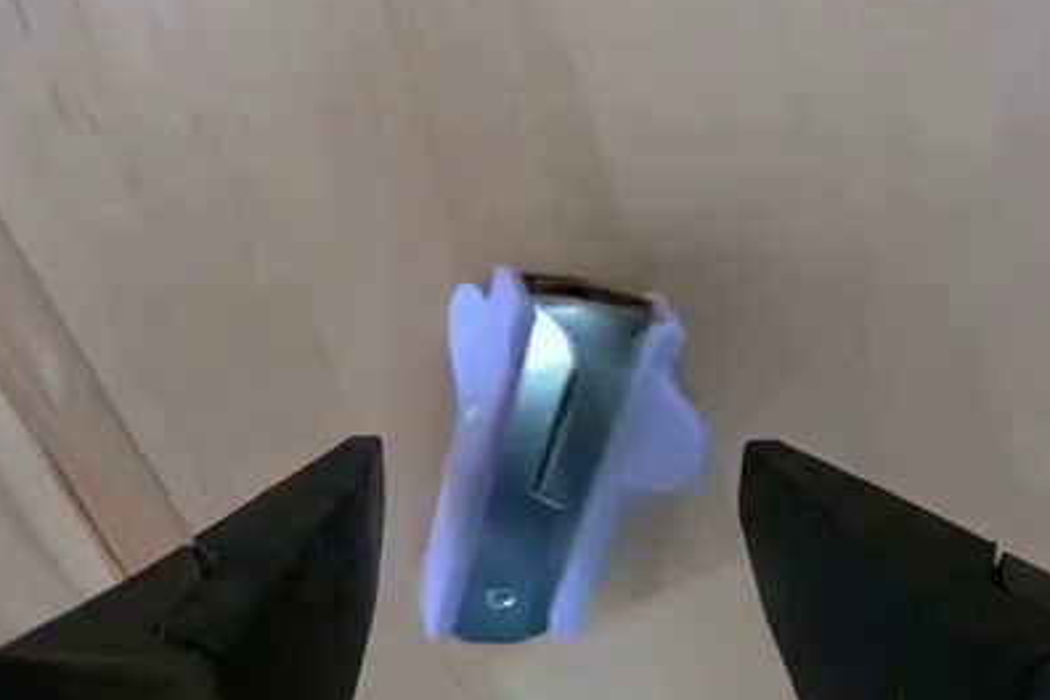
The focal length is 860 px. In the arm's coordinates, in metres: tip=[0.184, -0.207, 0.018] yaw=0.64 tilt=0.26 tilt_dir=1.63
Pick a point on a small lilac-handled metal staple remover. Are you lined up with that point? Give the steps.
Small lilac-handled metal staple remover: at (579, 438)
Where the gripper would land: (565, 491)
Gap right in the image: about 0.002 m
Gap up in the image: about 0.007 m
Image right, in the arm's axes = (cos(yaw), sin(yaw)) = (cos(0.64), sin(0.64)) = (0.802, 0.597)
Image up, in the arm's axes = (-sin(yaw), cos(yaw)) = (-0.597, 0.802)
Move = gap right * image right + gap up * image up = 0.002 * (0.802, 0.597) + 0.007 * (-0.597, 0.802) = (-0.003, 0.007) m
Goal = tip + move = (0.184, -0.207) + (-0.003, 0.007) = (0.181, -0.200) m
Length of the move = sqrt((-0.003)^2 + 0.007^2) = 0.008 m
Lined up (within 0.02 m)? 0.008 < 0.02, so yes
